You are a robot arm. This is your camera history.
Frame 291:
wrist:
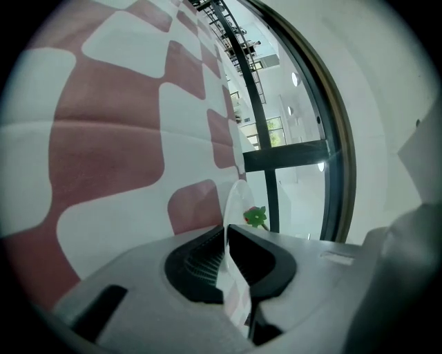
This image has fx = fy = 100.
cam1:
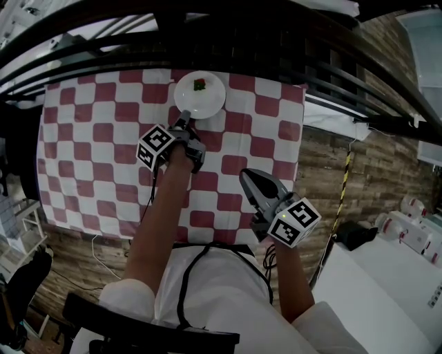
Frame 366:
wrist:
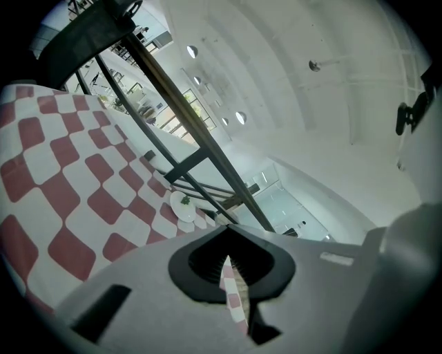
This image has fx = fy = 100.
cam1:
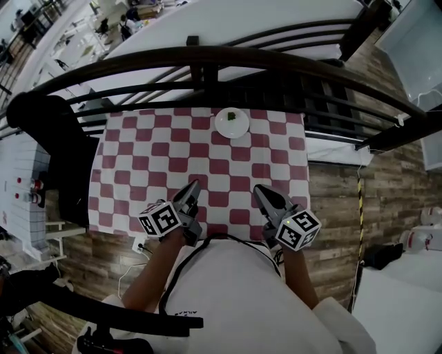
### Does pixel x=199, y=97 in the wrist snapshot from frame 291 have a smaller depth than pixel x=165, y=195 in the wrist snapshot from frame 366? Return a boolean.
true

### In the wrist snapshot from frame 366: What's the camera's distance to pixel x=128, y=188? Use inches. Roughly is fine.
10

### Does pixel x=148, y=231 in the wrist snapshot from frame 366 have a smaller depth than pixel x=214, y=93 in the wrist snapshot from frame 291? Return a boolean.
false

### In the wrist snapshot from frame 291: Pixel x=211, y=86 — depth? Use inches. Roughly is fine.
5

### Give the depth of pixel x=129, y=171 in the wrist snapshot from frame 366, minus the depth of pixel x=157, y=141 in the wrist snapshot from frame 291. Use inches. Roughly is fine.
9

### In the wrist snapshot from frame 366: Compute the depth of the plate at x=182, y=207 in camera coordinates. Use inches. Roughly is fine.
18

